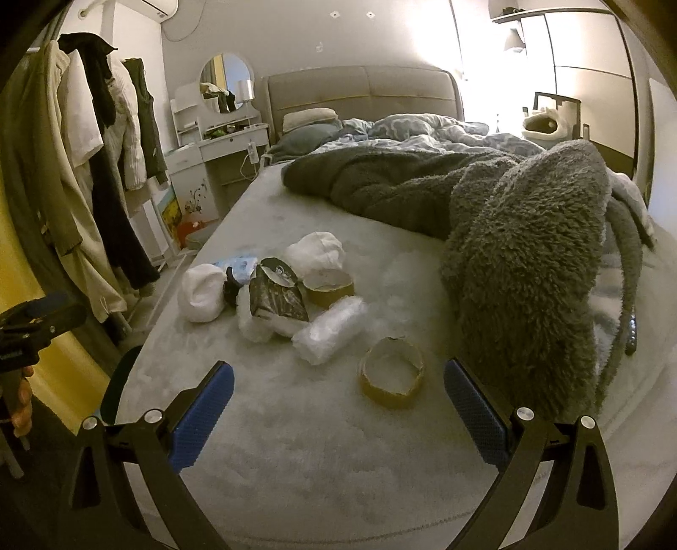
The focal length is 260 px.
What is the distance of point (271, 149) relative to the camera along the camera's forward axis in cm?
126.2

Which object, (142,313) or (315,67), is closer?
(142,313)

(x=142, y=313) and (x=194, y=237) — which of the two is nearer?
(x=142, y=313)

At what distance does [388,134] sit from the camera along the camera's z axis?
4.350 ft

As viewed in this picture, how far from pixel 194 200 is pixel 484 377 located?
1983 millimetres

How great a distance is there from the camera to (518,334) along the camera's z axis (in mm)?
100

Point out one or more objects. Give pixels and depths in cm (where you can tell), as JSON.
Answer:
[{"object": "bed", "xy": [321, 444], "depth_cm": 14.9}, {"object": "heaped fleece blanket", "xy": [528, 275], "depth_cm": 10.0}, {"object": "tape ring", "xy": [391, 374]}]

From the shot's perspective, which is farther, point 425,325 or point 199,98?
point 199,98

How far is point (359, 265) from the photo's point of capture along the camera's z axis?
0.318 metres

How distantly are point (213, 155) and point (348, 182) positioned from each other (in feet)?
4.937

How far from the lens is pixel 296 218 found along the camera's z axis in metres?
0.485

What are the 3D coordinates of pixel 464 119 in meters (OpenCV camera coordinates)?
(1.047, -1.363, 1.633)

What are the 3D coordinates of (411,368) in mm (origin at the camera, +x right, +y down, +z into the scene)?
(54, 61, 178)

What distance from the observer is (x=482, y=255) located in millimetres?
132

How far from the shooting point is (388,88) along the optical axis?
4.876ft

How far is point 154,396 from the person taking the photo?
18.5 cm

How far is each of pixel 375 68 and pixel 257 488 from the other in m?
2.195

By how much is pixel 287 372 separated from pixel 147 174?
1292 mm
